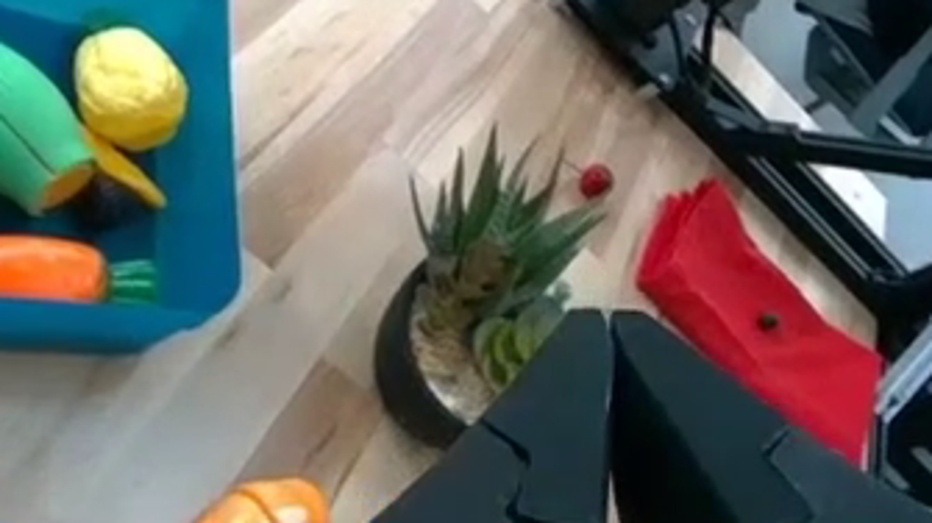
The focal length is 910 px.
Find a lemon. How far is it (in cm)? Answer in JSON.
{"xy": [129, 84], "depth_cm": 38.9}
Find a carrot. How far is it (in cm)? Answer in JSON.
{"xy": [1, 271], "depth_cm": 33.0}
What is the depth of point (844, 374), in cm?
71.2
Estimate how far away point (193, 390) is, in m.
0.39
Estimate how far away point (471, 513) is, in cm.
6.0
